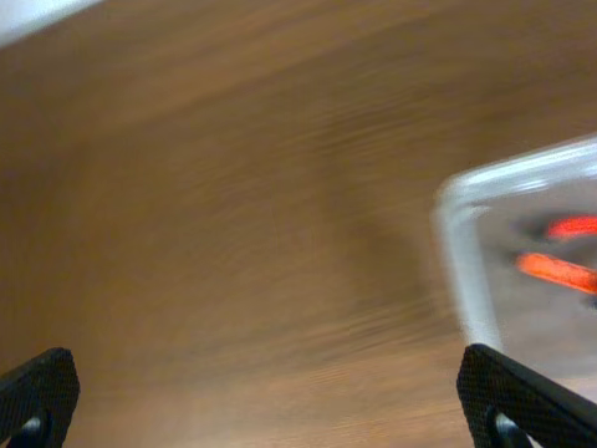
The spot at (588, 219) has a depth from the camera of 0.336 m.
Measured from the camera, the spot at (50, 171) is 0.419 m away.
The distance between the lens and the spot at (148, 212) is 0.399 m.
From the look of it, the spot at (66, 337) is 0.403 m from the camera.
The spot at (317, 197) appears at a camera distance of 0.375 m.
From where the picture was taken, the spot at (403, 228) is about 0.362 m away.
The image puts the spot at (41, 263) at a depth of 0.413 m.
